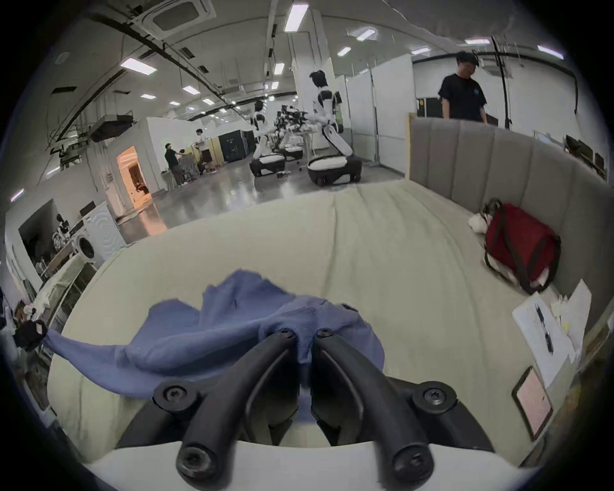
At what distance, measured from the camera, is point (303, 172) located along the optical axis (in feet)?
10.11

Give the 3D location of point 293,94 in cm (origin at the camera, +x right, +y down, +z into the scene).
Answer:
(-53.2, -589.5, 542.8)

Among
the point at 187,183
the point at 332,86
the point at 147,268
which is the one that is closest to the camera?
the point at 147,268

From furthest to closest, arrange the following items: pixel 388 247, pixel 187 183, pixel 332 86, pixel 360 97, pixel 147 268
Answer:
pixel 187 183
pixel 360 97
pixel 332 86
pixel 147 268
pixel 388 247

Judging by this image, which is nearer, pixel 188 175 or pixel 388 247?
pixel 388 247

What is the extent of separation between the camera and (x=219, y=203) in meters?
2.53

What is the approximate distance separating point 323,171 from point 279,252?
1.88 meters

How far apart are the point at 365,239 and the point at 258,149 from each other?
3.44 m

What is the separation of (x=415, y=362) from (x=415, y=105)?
2.55 meters

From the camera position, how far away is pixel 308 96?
4.17m

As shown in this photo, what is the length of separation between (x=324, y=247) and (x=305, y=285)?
0.14m

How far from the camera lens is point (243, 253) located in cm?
51.1

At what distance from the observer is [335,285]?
0.36 meters

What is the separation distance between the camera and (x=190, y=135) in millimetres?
5317

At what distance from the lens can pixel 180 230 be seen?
749 millimetres

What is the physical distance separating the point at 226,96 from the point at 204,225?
7.76 meters

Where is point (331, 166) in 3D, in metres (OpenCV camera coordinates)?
(0.300, -0.973, 2.062)

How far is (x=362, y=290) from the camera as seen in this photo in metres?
0.34

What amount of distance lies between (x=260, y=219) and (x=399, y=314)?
578mm

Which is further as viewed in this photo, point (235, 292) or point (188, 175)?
point (188, 175)

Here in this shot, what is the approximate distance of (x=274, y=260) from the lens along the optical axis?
46.1cm

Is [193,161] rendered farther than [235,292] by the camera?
Yes

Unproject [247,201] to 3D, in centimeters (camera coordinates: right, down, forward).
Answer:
(-82.8, -61.6, 236.8)
